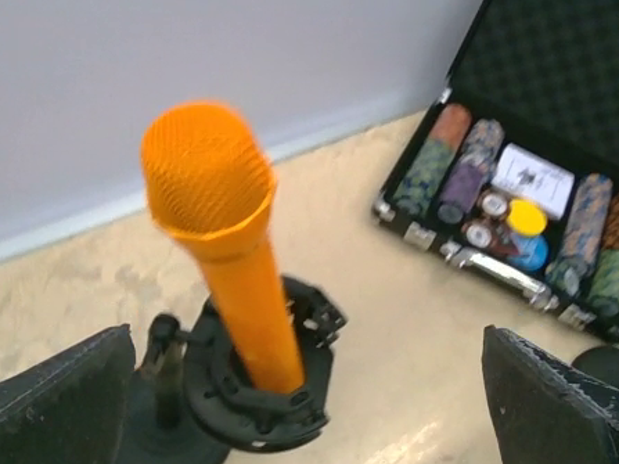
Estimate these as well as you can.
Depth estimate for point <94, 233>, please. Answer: 590 mm
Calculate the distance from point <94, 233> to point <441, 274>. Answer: 355 mm
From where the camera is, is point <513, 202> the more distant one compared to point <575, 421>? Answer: Yes
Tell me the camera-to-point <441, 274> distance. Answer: 630 mm
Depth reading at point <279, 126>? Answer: 689 mm
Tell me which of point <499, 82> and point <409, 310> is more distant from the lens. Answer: Point <499, 82>
